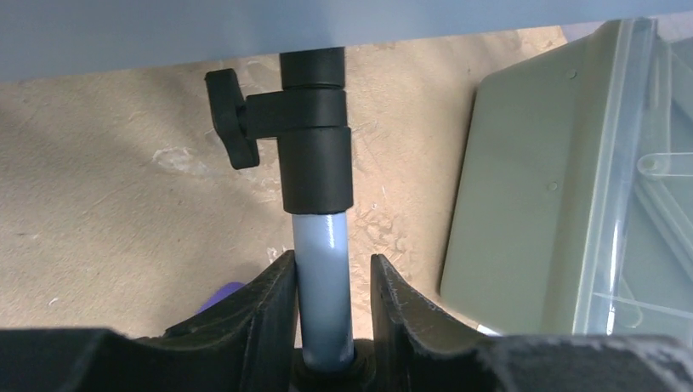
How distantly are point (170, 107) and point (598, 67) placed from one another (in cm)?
22.8

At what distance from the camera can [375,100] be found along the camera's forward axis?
24.0cm

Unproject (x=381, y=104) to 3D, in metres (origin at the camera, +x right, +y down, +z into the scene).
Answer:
(0.023, -0.061, 0.242)

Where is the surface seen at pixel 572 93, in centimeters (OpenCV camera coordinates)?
(13.4, -6.0, 21.3)

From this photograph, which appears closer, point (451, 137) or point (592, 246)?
point (592, 246)

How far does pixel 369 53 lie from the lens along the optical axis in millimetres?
235

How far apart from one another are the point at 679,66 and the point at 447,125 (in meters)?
0.135

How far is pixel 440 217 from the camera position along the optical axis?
27.9cm

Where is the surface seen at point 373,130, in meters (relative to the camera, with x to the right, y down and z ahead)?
(0.018, -0.043, 0.240)

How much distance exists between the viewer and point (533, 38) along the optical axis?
0.341 meters

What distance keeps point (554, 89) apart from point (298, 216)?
19.1 cm

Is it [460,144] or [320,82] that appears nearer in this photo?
[320,82]

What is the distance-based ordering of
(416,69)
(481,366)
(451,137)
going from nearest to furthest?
(481,366) → (416,69) → (451,137)

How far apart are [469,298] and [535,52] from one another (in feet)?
0.812

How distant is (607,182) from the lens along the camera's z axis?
186 mm

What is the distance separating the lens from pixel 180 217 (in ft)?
0.581

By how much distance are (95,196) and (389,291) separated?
13.5cm

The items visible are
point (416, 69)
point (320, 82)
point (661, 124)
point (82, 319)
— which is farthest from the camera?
point (416, 69)

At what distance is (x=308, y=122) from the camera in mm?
112

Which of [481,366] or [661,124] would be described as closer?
[481,366]

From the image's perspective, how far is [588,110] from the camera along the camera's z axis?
200 mm

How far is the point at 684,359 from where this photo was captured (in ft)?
0.101

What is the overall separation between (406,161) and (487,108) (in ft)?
0.250
